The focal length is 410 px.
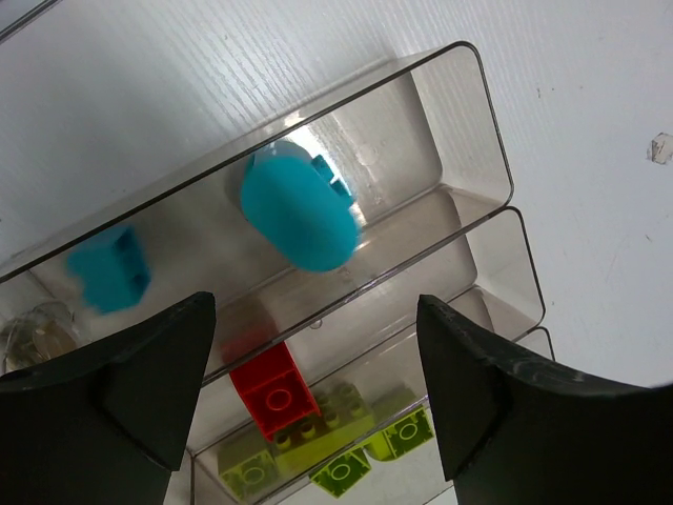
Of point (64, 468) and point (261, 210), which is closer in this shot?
point (64, 468)

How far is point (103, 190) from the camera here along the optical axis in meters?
0.200

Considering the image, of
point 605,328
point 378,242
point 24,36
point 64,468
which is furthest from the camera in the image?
point 605,328

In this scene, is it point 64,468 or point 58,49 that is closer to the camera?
point 64,468

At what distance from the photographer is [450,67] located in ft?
0.626

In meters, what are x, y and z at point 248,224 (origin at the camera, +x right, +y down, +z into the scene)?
(-0.044, -0.017, 0.226)

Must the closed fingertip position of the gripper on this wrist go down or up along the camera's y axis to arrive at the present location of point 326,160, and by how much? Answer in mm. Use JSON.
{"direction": "up", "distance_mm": 70}

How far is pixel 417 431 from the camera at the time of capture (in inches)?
11.18

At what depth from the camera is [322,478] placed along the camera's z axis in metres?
0.275

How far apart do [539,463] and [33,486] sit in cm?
7.9

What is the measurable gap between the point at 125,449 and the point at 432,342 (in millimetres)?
85

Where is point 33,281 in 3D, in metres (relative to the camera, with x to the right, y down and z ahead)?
(-0.140, 0.012, 0.194)

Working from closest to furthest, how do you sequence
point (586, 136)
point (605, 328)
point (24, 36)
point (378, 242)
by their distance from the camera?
point (24, 36) → point (378, 242) → point (586, 136) → point (605, 328)

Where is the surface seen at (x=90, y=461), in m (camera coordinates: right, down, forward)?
(-0.043, 0.037, 0.075)

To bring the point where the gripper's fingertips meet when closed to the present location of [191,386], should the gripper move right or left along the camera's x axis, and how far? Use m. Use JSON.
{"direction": "left", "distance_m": 0.037}

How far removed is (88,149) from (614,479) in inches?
8.70

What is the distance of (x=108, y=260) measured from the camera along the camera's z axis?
0.180 meters

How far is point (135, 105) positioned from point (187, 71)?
3.0 cm

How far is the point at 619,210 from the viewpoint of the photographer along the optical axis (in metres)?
0.306

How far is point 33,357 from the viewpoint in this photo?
17.2cm

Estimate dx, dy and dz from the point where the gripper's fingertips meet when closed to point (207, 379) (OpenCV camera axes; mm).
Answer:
(-48, 37, 33)

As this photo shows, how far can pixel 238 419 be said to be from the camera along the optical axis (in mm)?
262

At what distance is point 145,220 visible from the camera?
21.0 cm

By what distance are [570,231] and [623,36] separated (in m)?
0.128

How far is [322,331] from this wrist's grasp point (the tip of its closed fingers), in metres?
0.116

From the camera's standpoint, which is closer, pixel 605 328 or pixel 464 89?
pixel 464 89

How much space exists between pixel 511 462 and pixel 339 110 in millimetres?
190
